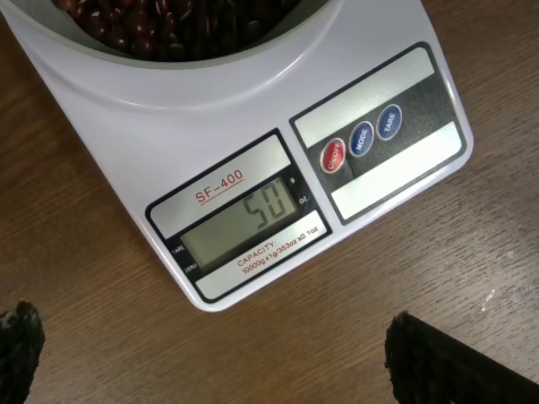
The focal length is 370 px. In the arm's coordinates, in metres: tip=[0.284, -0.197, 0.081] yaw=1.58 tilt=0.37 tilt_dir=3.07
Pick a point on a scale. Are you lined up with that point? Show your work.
Scale: at (262, 147)
Going straight down, the gripper lands at: (214, 261)
Gap right in the picture ~ 0.020 m
Gap up in the picture ~ 0.051 m
Picture right, in the arm's axes = (cos(yaw), sin(yaw)) = (cos(1.58), sin(1.58)) = (-0.009, 1.000)
Picture up, in the arm's axes = (-sin(yaw), cos(yaw)) = (-1.000, -0.009)
Move = gap right * picture right + gap up * picture up = 0.020 * (-0.009, 1.000) + 0.051 * (-1.000, -0.009) = (-0.051, 0.020) m
Target = tip + move = (0.284, -0.197) + (-0.051, 0.020) = (0.233, -0.177) m
Distance to move = sqrt((-0.051)**2 + 0.020**2) = 0.055 m
Lined up (within 0.02 m)? 0.055 >= 0.02, so no
